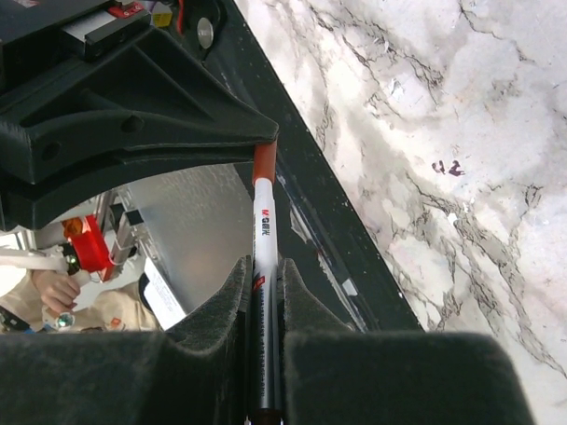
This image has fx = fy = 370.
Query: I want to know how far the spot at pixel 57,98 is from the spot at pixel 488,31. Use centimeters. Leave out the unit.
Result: 21.3
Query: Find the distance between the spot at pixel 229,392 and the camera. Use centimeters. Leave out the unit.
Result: 6.9
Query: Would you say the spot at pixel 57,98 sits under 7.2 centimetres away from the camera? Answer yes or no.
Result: no
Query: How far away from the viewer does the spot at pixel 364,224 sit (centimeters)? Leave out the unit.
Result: 30.6
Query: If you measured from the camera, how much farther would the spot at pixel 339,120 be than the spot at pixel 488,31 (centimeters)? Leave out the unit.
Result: 9.5
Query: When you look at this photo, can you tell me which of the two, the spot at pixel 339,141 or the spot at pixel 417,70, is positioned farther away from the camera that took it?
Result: spot at pixel 339,141
